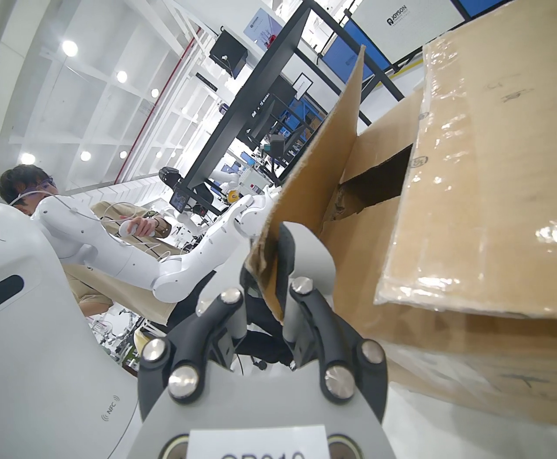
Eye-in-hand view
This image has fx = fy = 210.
(1) As seen in the photo, which lies farther from the camera: the spot at pixel 213,238 or the spot at pixel 394,389?
Solution: The spot at pixel 213,238
(2) Is the spot at pixel 36,275 more distant from the camera than 58 cm?
Solution: No
(3) Depth estimate for the spot at pixel 318,71, please.
Solution: Approx. 99.0 cm
(4) From this vantage point, how far off is the spot at pixel 44,347?
Solution: Approx. 25.9 cm
(5) Would you say the spot at pixel 52,225 lies more than 23 cm from where the camera is?
Solution: Yes
(6) What is the distance between the spot at pixel 318,71 and the spot at pixel 74,414, measured point to point?
Solution: Approx. 137.4 cm
